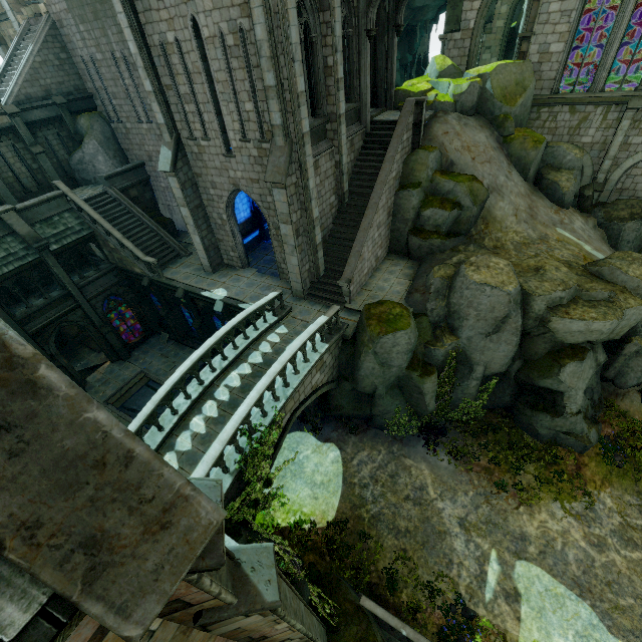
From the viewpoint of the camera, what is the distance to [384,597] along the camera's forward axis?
39.0ft

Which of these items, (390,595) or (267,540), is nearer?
(267,540)

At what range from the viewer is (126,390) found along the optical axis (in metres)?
21.7

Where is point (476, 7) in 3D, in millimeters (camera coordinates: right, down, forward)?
(9020, -18127, 18562)

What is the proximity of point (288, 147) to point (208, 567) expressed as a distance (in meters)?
13.1

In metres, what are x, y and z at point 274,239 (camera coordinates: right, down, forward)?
(-2.42, -4.24, 16.64)

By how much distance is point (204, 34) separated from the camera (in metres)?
11.8

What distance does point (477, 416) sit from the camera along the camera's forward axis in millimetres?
17203

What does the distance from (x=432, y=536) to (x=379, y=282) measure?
11.7m

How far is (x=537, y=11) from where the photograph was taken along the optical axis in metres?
17.8

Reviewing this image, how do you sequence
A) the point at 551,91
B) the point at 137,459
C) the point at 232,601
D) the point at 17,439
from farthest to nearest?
the point at 551,91 > the point at 232,601 > the point at 137,459 > the point at 17,439

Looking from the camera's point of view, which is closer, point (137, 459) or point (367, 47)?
point (137, 459)

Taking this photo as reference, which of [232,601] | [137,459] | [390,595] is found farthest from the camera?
[390,595]

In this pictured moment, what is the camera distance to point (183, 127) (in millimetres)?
15086

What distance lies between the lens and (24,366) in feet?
6.73

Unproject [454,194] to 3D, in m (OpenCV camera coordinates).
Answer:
(7.03, -6.66, 16.84)

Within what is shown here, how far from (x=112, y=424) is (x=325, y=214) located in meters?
15.3

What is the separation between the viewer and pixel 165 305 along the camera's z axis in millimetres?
21938

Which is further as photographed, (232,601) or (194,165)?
(194,165)

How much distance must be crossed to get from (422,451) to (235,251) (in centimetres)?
1508

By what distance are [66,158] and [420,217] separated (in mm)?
23514

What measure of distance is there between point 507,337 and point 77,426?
1513 cm

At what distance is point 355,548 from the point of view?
12992 mm
